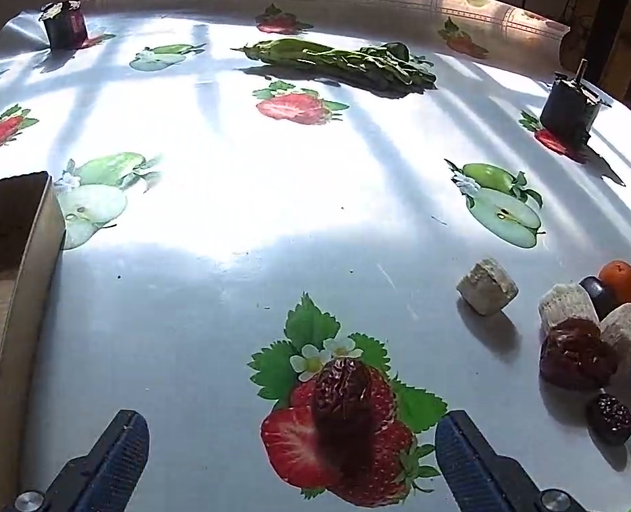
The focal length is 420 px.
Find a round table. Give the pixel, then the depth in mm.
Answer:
[226,197], 228 mm

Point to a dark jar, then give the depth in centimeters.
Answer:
(65, 21), 41.1 centimeters

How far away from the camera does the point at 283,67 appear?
0.380 metres

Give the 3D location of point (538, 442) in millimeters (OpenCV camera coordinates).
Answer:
(97, 77, 147)

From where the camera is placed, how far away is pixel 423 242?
8.71 inches

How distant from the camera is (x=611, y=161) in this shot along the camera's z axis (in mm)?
365

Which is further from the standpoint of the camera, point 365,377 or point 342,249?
point 342,249

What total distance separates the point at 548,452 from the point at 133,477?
0.160m

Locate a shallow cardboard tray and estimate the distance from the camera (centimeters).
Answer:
[42,244], 16.1 centimeters

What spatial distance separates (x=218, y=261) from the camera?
0.641 feet

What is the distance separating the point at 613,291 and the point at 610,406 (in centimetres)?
7.5

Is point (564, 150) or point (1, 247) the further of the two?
point (564, 150)

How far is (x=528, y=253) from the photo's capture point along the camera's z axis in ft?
0.753

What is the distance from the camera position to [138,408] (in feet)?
0.458

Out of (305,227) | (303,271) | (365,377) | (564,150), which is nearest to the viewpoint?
(365,377)

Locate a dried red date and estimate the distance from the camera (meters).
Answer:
(349, 386), 0.138 meters

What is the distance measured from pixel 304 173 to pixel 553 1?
141.3cm

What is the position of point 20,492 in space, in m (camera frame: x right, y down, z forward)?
(-0.109, 0.084, 0.106)

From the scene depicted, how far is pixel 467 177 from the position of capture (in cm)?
27.6

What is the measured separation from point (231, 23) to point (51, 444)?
0.528 metres

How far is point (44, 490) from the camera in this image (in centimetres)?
11.0
